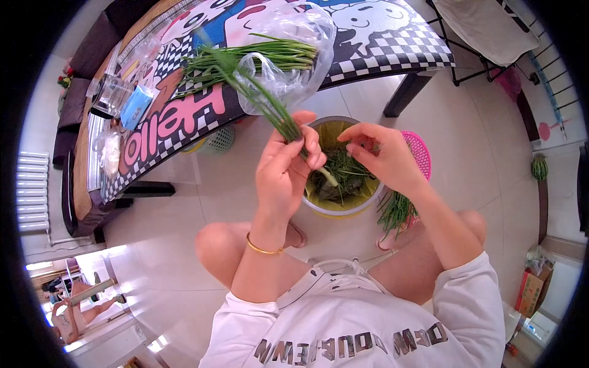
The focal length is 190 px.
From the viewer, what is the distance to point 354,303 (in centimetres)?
29.2

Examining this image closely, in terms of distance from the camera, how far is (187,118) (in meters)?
0.359

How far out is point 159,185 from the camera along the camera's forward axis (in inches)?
32.69

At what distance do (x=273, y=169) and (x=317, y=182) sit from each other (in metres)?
0.435

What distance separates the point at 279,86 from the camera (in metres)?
0.291

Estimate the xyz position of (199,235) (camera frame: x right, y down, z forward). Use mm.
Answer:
(-204, 92, 322)

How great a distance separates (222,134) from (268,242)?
1.966ft

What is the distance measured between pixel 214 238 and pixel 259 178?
17.5 cm

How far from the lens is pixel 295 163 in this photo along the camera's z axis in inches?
9.95

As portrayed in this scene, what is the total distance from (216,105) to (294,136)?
9.71 inches

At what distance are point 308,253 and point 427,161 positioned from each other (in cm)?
63.2

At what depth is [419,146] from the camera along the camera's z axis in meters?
0.671

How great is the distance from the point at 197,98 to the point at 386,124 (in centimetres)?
74.6

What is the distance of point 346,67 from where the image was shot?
31.6 cm

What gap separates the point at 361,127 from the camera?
25.0 centimetres

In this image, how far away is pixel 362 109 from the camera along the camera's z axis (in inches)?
49.31

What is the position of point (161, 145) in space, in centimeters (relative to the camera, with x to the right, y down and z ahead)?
(-36.0, -10.9, 36.9)

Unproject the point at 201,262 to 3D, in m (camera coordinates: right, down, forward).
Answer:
(-0.198, 0.141, 0.305)
